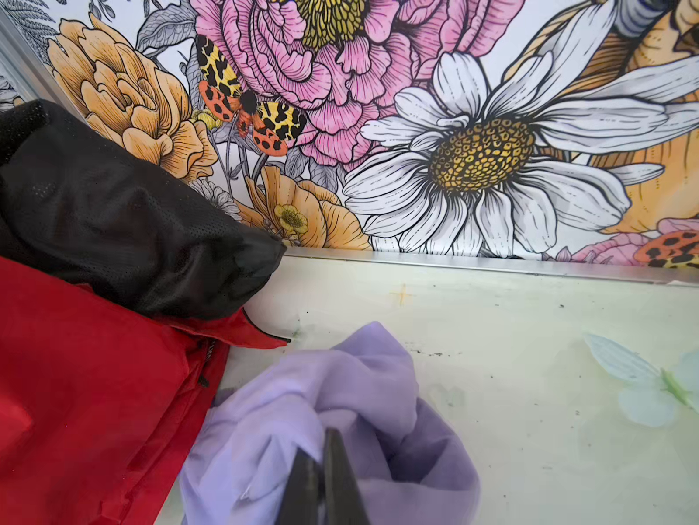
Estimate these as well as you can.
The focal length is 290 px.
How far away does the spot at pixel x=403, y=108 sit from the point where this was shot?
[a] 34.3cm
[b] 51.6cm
a
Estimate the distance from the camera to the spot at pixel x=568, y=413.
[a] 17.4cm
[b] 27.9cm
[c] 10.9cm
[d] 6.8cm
b
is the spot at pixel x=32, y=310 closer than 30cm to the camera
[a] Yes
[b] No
a
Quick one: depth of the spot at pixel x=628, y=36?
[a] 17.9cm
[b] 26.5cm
b
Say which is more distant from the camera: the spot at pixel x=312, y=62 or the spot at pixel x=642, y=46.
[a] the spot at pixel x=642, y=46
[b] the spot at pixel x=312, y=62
b
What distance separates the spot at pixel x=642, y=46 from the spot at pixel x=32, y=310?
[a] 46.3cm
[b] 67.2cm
a
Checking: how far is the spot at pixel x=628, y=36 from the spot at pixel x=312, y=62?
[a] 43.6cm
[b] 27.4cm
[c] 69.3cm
b
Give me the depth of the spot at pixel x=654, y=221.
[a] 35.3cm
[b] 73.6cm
a
